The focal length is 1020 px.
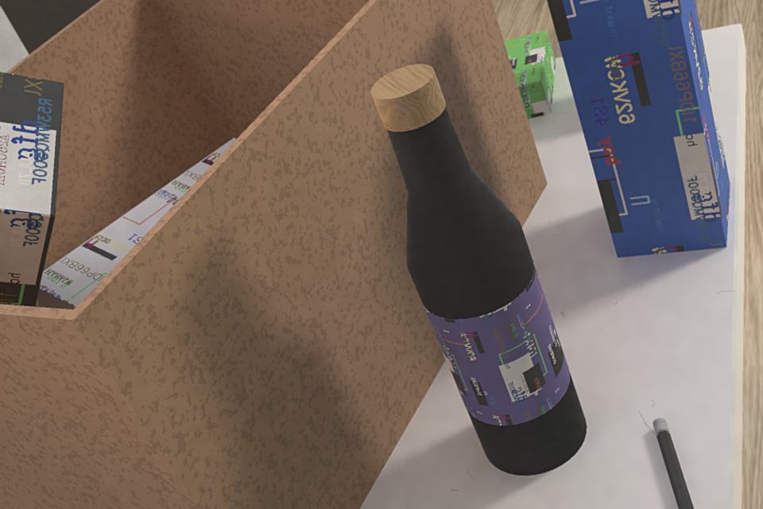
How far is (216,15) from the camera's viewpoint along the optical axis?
819mm

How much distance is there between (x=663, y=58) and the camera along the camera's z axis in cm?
58.4

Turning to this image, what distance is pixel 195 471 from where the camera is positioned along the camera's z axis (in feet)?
1.543

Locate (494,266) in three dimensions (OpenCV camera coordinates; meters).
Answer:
(0.053, 0.005, 0.483)

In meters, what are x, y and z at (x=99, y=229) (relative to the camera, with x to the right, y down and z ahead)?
(-0.219, -0.019, 0.796)

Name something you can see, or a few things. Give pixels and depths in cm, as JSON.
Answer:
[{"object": "bottle", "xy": [479, 287], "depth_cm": 48.6}]

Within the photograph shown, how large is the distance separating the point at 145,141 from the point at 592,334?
406 mm

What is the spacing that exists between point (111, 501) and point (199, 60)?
0.449 metres

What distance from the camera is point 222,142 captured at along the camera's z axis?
0.911 m

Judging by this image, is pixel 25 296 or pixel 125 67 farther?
pixel 125 67

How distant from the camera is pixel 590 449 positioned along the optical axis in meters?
0.558

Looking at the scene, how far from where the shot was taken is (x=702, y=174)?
62.4cm

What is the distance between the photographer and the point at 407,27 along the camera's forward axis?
2.013ft

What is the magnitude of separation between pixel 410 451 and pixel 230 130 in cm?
40.1

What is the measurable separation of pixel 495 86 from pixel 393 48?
130mm

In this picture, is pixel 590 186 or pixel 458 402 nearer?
pixel 458 402

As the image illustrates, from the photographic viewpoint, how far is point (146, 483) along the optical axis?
48.2cm

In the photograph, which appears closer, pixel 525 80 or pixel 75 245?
pixel 75 245
